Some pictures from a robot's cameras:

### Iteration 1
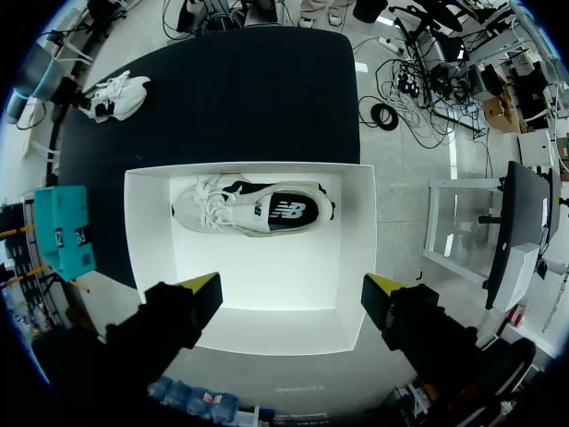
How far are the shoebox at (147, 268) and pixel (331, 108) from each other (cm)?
47.8 cm
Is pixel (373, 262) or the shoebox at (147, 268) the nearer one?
pixel (373, 262)
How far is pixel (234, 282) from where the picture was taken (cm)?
39.0 cm

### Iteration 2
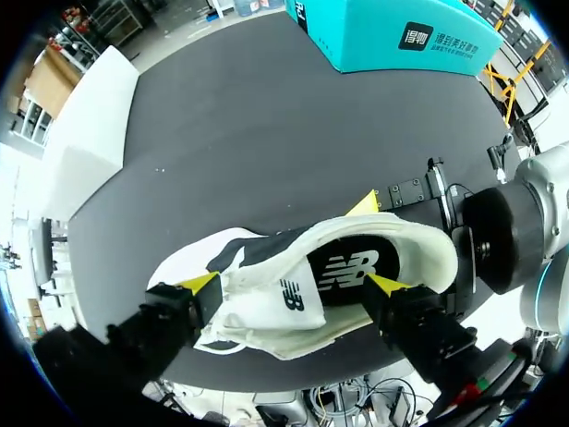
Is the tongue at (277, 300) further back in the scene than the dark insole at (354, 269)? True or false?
false
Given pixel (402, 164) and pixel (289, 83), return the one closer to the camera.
pixel (402, 164)
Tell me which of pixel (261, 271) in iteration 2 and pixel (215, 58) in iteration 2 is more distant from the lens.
pixel (215, 58) in iteration 2
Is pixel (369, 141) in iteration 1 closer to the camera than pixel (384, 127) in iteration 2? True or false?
false
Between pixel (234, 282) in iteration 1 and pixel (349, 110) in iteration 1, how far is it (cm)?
43.8 cm
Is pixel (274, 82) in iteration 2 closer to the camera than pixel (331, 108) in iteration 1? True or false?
true
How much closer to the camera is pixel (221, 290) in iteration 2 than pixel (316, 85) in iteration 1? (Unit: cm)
24.4 cm
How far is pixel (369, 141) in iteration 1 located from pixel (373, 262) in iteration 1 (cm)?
108.2 cm
